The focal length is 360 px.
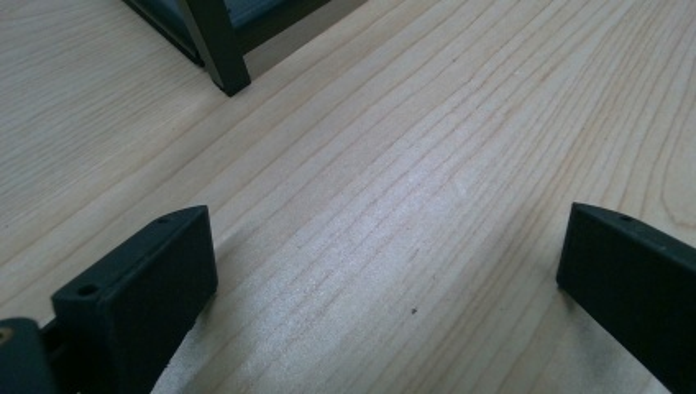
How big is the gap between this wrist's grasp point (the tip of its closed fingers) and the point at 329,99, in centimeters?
4.2

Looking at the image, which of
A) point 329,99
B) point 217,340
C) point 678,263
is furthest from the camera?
point 329,99

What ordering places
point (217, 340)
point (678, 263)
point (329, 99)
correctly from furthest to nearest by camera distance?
point (329, 99) > point (217, 340) > point (678, 263)

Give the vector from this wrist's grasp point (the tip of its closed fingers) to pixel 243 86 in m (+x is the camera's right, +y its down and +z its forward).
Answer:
(-0.044, -0.044, 0.002)

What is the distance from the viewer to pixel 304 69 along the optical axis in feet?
0.394

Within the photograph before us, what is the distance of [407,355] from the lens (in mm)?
80

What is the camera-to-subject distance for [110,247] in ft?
0.302

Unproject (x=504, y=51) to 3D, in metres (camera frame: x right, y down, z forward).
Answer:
(0.054, -0.051, 0.123)

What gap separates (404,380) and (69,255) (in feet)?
0.292

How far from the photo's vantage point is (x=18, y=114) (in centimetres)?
11.3

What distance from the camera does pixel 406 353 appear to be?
80 millimetres

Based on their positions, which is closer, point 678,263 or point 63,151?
point 678,263

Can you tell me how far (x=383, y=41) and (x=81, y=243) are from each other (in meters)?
0.111

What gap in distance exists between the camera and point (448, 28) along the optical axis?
12.8cm

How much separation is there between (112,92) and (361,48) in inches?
3.33

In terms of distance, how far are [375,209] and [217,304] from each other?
0.151 feet

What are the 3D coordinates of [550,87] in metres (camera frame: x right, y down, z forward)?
(0.066, -0.036, 0.115)

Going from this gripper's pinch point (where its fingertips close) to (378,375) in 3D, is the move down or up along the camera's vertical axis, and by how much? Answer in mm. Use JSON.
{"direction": "down", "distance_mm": 32}

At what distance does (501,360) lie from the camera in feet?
0.260

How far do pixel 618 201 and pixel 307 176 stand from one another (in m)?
0.086

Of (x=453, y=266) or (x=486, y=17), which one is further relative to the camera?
(x=486, y=17)

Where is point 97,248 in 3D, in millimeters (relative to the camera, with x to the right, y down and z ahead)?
(-65, 13, 92)

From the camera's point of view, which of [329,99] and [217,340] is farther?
[329,99]

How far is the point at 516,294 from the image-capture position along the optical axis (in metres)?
0.086

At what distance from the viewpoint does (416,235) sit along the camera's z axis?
0.305 ft

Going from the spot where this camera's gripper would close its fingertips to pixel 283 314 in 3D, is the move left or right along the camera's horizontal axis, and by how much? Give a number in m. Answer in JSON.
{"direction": "left", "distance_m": 0.025}

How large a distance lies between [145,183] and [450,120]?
0.301 feet
